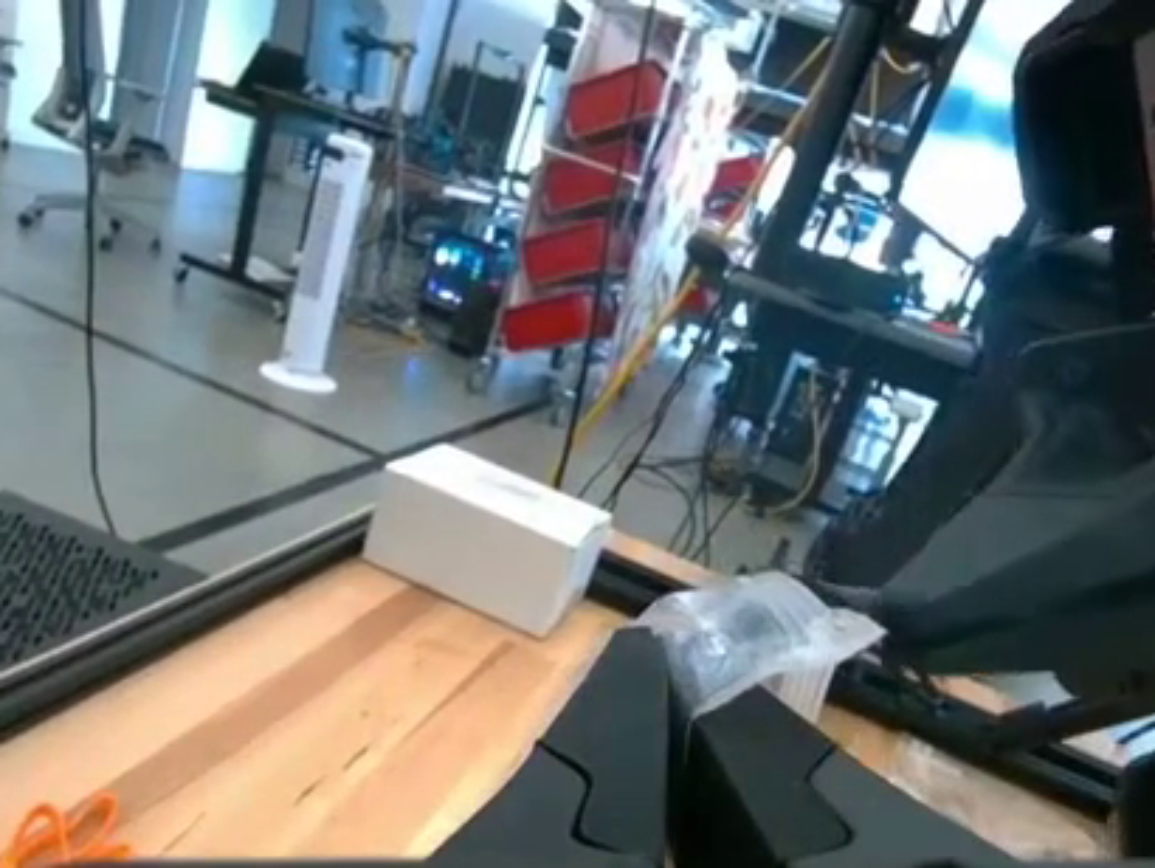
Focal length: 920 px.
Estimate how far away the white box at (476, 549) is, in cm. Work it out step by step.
True size ≈ 10.8 cm
Endpoints: (455, 599), (509, 472)
Size in the image = √((509 − 455)² + (599 − 472)²) = 138 px
Depth = focal length × true size ÷ size in the image = 920 × 10.8 ÷ 138 = 72.0 cm
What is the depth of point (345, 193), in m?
3.144
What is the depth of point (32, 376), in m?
2.685
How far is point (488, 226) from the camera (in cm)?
440.1
